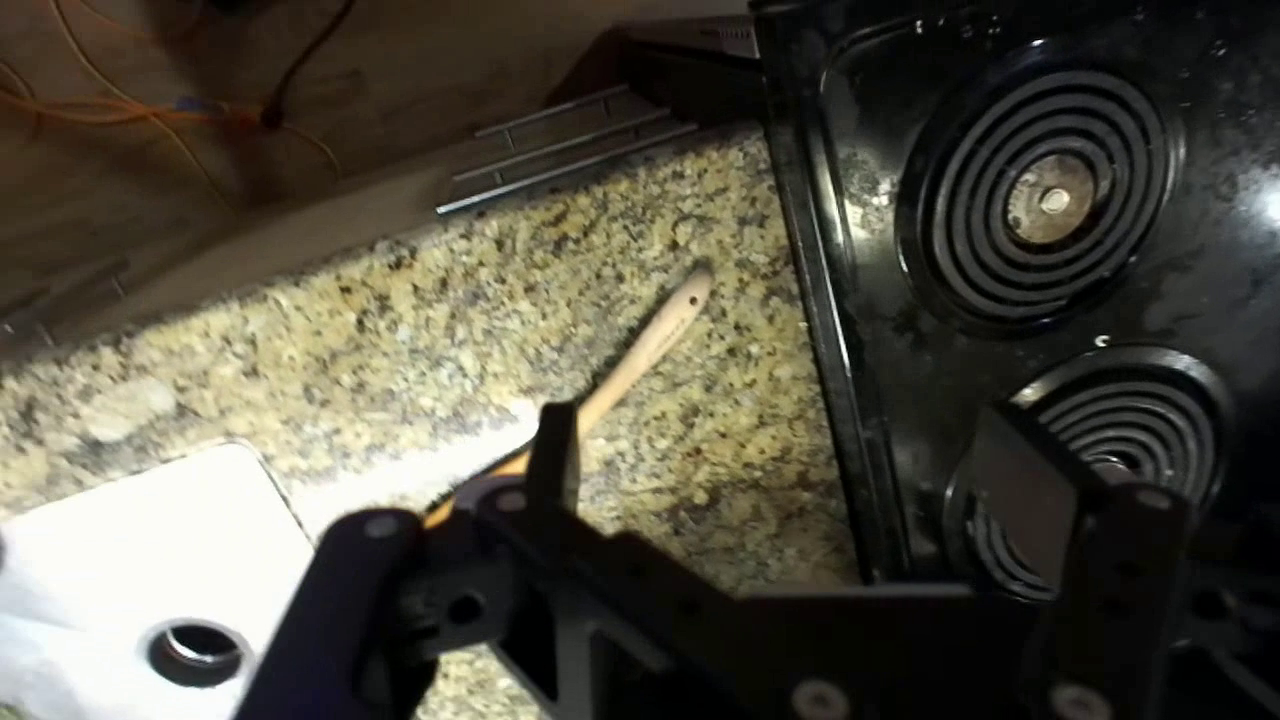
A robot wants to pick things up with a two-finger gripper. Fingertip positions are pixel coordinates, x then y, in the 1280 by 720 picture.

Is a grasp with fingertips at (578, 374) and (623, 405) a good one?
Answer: No

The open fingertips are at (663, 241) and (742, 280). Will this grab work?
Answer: No

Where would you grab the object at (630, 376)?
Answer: [[626, 320], [670, 355]]

